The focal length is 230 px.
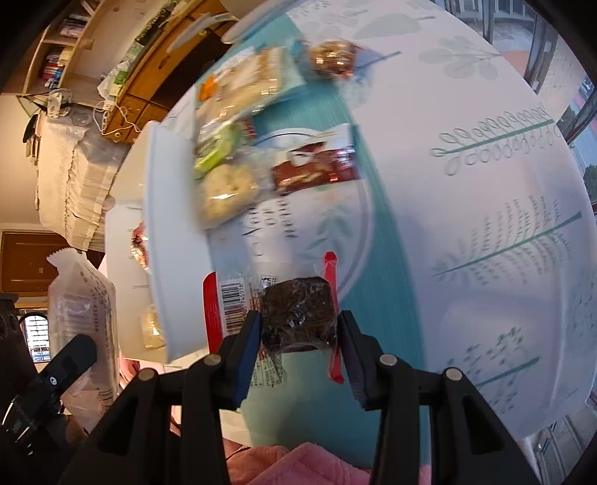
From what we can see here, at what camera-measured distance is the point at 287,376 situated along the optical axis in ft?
0.700

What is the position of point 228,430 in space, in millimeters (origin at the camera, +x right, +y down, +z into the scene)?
(-112, 273, 270)

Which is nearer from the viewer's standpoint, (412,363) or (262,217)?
(412,363)

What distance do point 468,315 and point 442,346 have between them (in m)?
0.032

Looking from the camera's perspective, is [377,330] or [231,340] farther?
[377,330]

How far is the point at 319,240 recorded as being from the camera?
198mm

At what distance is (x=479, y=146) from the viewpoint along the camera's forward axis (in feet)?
0.411

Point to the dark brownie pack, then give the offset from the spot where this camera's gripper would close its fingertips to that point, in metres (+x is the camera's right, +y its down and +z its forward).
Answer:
(299, 310), offset (-0.001, -0.011, -0.023)

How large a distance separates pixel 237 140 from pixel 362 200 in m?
0.149

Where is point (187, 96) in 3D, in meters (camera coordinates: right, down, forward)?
(-0.233, -0.336, 0.346)

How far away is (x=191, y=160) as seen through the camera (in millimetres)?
273

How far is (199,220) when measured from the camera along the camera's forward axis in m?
0.258

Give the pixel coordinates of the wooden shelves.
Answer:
(75, 37)

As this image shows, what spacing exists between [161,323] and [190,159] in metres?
0.220

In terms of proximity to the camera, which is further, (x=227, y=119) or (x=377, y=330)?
(x=227, y=119)

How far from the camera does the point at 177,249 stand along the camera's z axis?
0.217m

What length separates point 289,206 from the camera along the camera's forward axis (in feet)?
0.701

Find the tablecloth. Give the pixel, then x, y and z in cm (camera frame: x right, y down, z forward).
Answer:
[466,224], at (12.5, -2.4, 13.6)

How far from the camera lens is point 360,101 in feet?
0.577

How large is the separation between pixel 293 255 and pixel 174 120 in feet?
1.359
